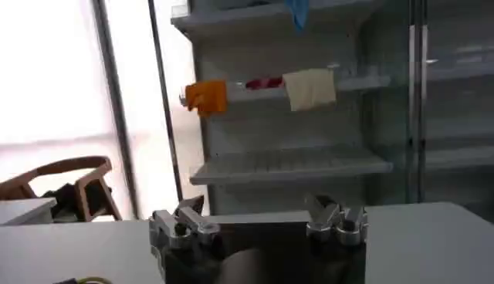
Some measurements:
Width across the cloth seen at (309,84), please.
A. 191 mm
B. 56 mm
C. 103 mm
A. 191 mm
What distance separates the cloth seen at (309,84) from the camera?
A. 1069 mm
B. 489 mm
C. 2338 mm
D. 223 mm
A. 1069 mm
